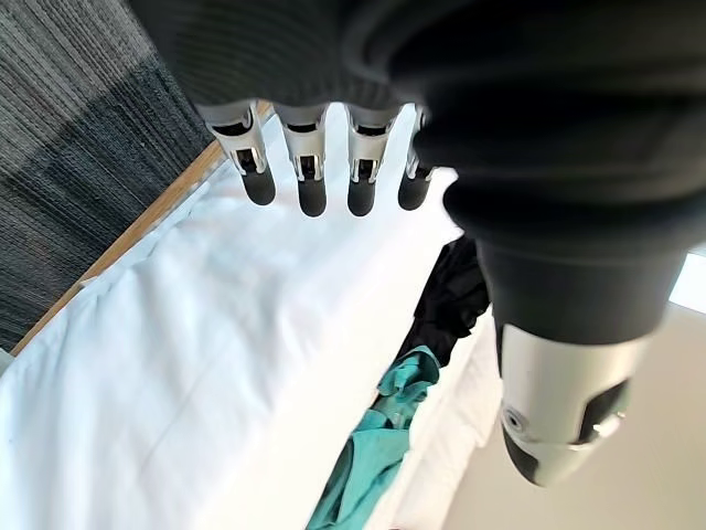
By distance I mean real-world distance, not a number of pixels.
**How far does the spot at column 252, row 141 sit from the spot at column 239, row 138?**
5 mm.

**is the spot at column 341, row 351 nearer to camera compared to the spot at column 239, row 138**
No.

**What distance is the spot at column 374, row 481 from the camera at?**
582 mm.

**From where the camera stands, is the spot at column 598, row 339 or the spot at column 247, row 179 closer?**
The spot at column 598, row 339.

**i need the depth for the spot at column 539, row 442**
87 mm.

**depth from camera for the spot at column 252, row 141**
129 mm.

